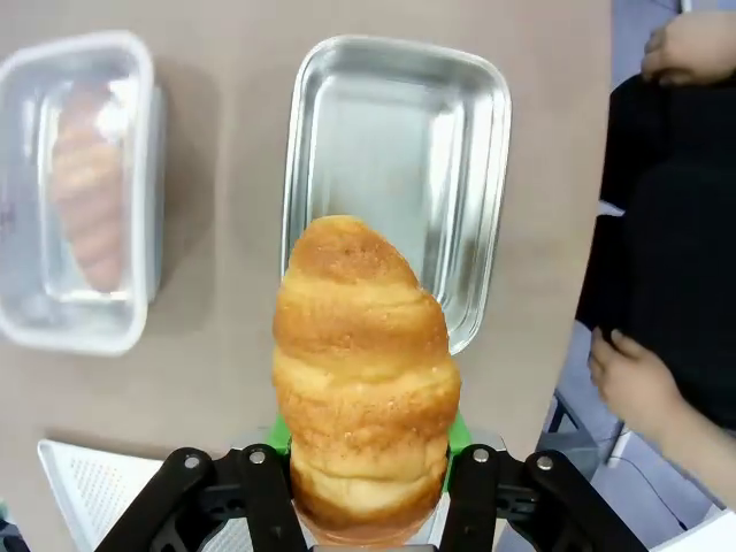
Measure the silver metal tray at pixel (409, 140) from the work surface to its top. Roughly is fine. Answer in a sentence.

I'd say 5 cm.

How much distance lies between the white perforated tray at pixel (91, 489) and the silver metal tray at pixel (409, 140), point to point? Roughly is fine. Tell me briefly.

Just about 43 cm.

